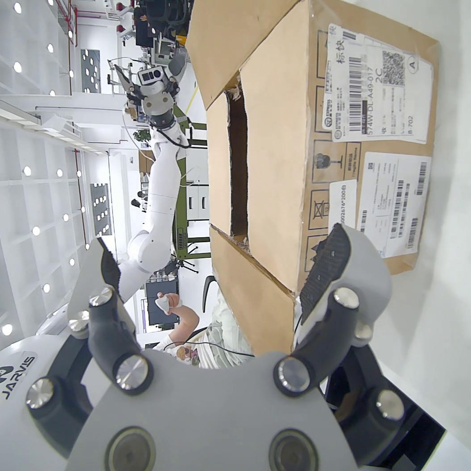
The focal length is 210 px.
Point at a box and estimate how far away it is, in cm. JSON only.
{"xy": [279, 161], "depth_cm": 19.4}
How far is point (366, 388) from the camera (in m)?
0.06
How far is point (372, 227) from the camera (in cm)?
20.1
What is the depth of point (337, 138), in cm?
17.0
